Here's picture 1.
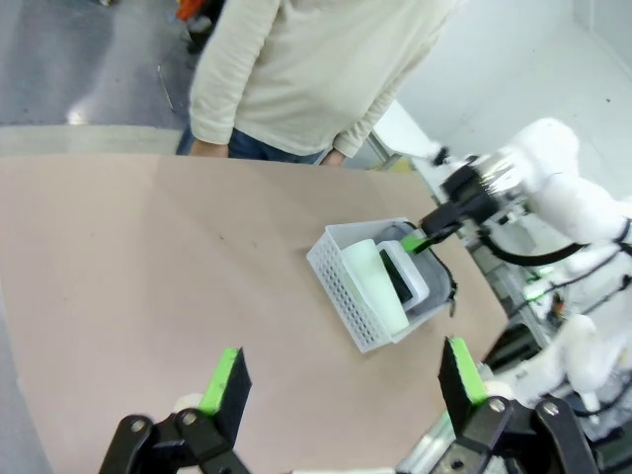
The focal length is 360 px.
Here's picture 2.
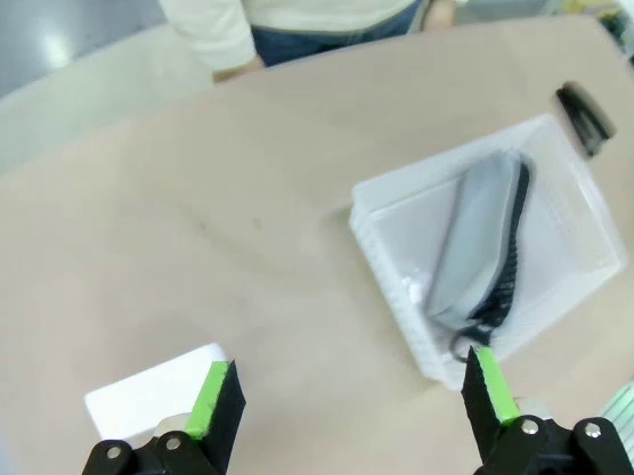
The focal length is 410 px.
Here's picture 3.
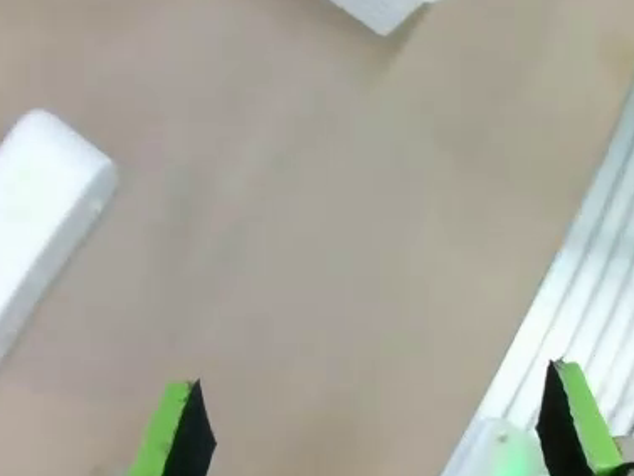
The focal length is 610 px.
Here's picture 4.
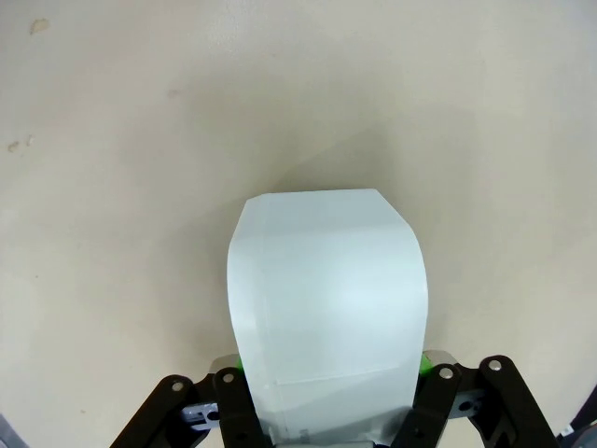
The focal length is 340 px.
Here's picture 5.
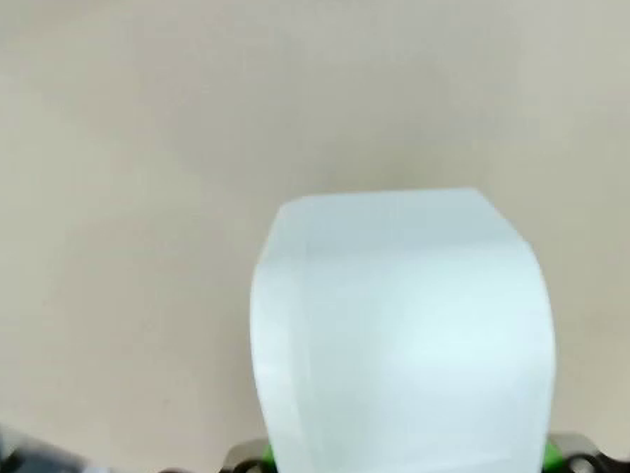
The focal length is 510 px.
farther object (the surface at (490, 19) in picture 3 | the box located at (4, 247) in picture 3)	the surface at (490, 19) in picture 3
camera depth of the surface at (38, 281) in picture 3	29.1 cm
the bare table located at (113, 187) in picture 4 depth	13.4 cm
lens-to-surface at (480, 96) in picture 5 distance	23.8 cm
